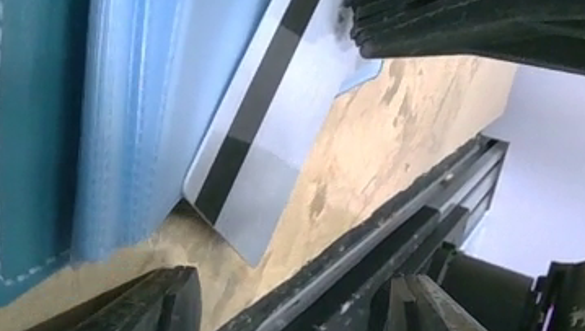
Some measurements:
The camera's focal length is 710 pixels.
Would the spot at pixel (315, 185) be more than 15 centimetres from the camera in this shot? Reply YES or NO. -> YES
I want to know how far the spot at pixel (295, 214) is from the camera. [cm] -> Depth: 21.4 centimetres.
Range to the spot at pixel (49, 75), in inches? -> 3.5 inches, roughly.
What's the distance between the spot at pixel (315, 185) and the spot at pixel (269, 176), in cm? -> 6.2 centimetres or so.
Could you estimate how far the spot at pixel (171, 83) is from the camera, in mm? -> 99 millimetres from the camera.
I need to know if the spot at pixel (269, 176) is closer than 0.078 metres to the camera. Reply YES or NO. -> NO
